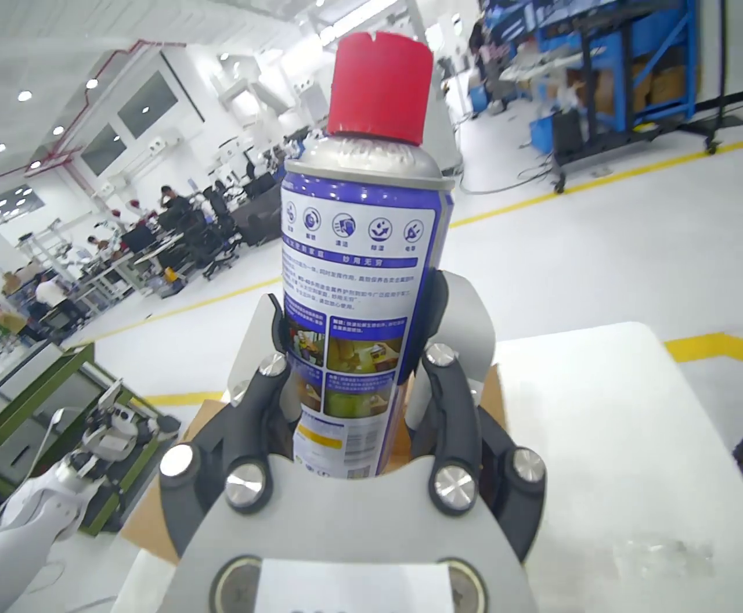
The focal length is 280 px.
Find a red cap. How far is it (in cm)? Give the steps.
Position in the image: (383, 73)
Edge pixels: (375, 136), (387, 33)
Apparent size = sqrt((387 - 375)**2 + (136 - 33)**2) = 104 px
True size ~ 2.8 cm
Depth = focal length * true size / apparent size = 280 * 2.8 / 104 = 7.5 cm
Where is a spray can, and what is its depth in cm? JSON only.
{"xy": [367, 203], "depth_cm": 7.7}
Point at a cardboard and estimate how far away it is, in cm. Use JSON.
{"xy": [145, 529], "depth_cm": 35.6}
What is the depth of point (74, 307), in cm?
457.8
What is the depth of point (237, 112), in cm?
509.0
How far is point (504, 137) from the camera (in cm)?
343.0
